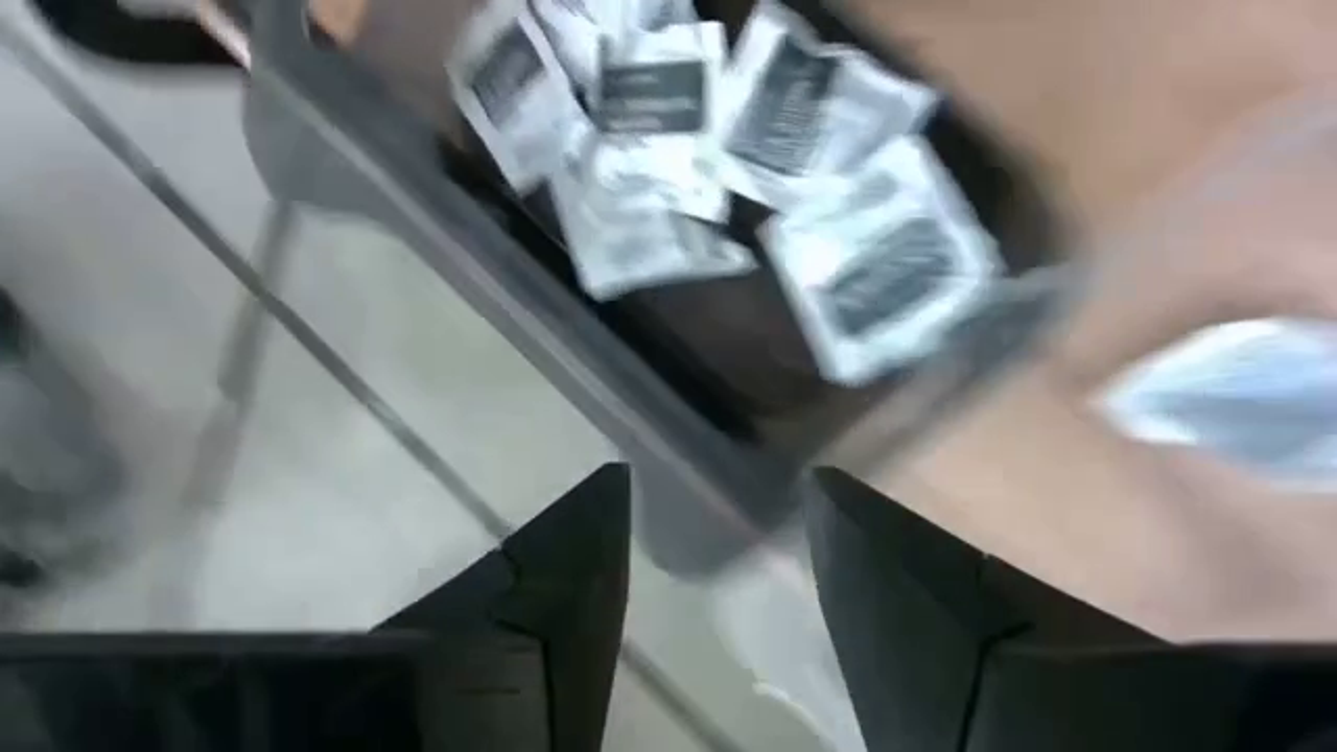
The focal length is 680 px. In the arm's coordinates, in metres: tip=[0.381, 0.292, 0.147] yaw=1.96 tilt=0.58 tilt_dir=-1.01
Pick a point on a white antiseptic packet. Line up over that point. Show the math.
White antiseptic packet: pixel (884, 257)
Spot straight below the gripper: (928, 298)
Offset right in the picture ≈ -0.015 m
Offset up in the picture ≈ 0.011 m
Picture right, in the arm's axes = (cos(yaw), sin(yaw)) = (cos(1.96), sin(1.96)) = (-0.379, 0.925)
Picture up, in the arm's axes = (-sin(yaw), cos(yaw)) = (-0.925, -0.379)
Move = offset right * picture right + offset up * picture up = -0.015 * (-0.379, 0.925) + 0.011 * (-0.925, -0.379) = (-0.004, -0.018) m
Goal = tip + move = (0.381, 0.292) + (-0.004, -0.018) = (0.377, 0.274) m
Length of the move = sqrt((-0.004)^2 + (-0.018)^2) = 0.018 m
Already lined up (within 0.02 m)? 0.018 < 0.02, so yes
